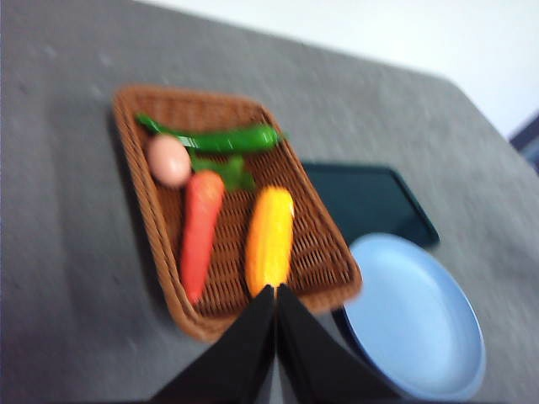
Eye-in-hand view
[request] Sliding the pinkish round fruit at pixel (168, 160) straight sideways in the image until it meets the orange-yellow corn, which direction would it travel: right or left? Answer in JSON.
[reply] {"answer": "right"}
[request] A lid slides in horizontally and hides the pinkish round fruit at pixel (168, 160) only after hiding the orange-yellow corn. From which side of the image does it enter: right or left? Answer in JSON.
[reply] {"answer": "right"}
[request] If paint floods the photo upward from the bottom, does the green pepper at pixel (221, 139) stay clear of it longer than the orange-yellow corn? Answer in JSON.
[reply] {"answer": "yes"}
